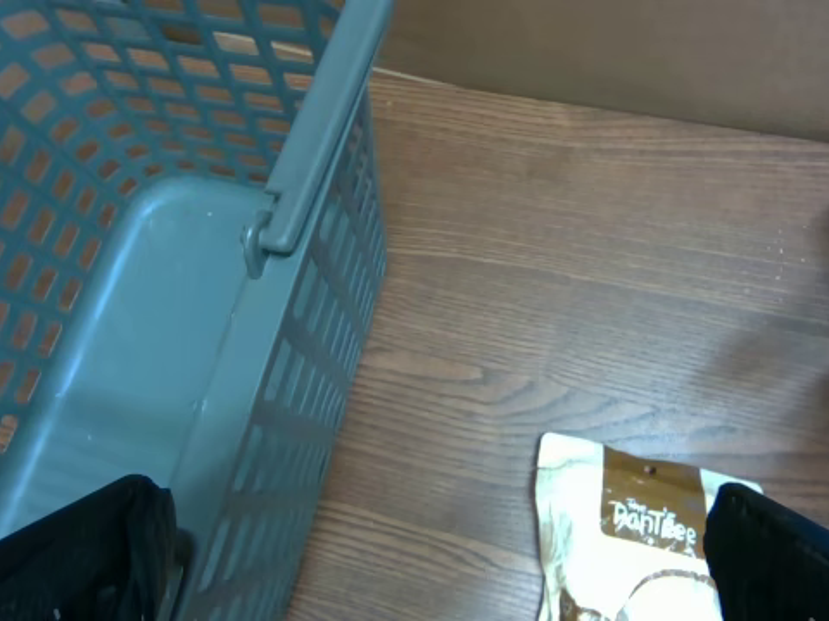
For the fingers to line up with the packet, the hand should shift five inches to the right.
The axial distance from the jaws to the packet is eight inches.
